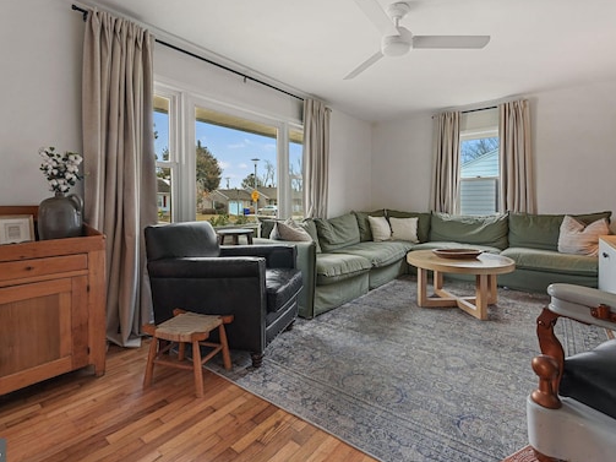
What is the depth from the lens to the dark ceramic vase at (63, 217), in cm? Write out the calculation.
Edges: (37, 217), (83, 218)
Actual size parallel to the image plane ≈ 26.3 cm
Size in pixels = √((83 - 37)² + (218 - 217)²) = 46 px
Focal length ≈ 330 px
Depth = focal length · actual size / size in pixels = 330 · 26.3 / 46 = 188.7 cm
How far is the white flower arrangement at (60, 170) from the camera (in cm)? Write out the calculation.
Edges: (54, 147), (54, 194)
Actual size parallel to the image plane ≈ 28.7 cm
Size in pixels = 194 - 147 = 47 px
Depth = focal length · actual size / size in pixels = 330 · 28.7 / 47 = 201.5 cm
